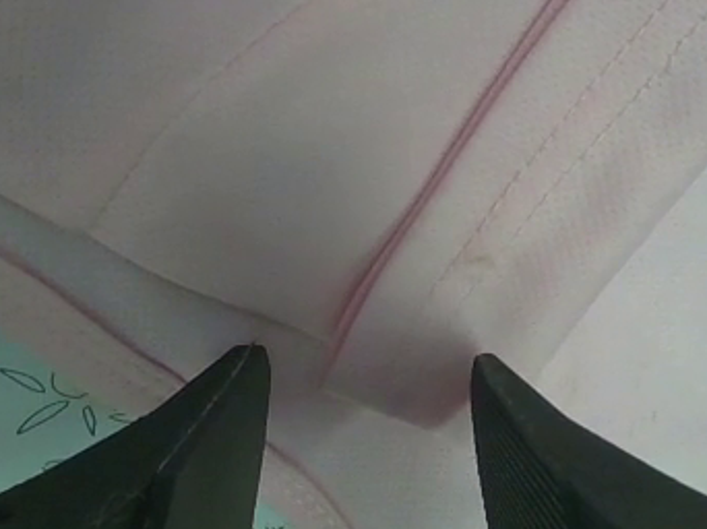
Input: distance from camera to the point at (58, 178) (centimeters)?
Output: About 12.6 centimeters
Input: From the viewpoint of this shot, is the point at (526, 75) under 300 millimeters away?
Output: Yes
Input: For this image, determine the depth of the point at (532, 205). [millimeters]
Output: About 141 millimeters
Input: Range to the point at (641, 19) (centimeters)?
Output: About 12.6 centimeters
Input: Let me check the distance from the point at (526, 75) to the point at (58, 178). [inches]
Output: About 3.0 inches
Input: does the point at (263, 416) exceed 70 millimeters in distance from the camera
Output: Yes
